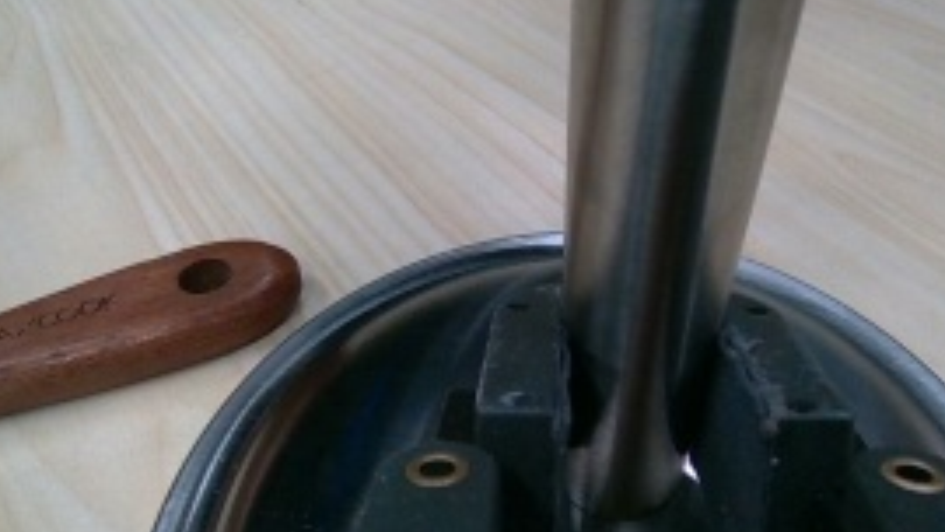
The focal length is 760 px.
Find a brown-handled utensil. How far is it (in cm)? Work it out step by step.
Pixel: (166, 313)
Endpoints: (36, 303), (65, 397)
Size in pixels = sqrt((65 - 36)^2 + (397 - 303)^2) = 98 px
Physical size: about 1.9 cm
Distance = focal length * physical size / size in pixels = 760 * 1.9 / 98 = 14.7 cm
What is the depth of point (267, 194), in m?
0.19
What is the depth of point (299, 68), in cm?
23.0
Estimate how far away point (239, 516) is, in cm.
11.0
